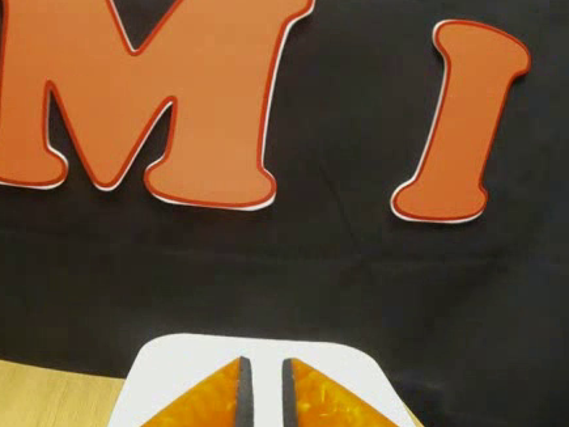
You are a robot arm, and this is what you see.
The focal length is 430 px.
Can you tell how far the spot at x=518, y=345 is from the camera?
59.9 cm
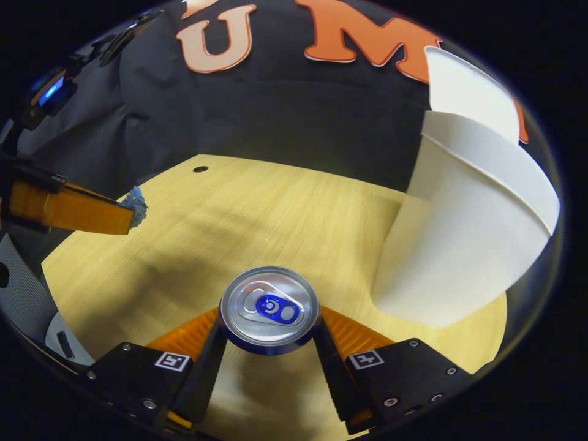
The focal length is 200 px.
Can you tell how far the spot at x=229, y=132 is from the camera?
54.7 cm
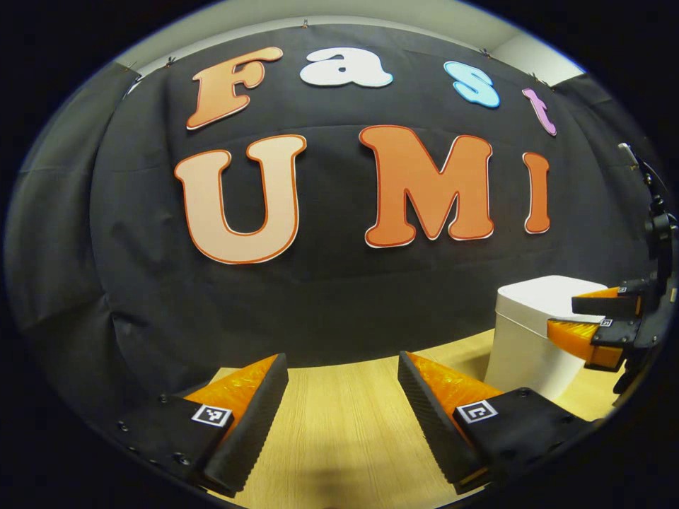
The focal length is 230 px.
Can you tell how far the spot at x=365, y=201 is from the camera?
46.4 cm
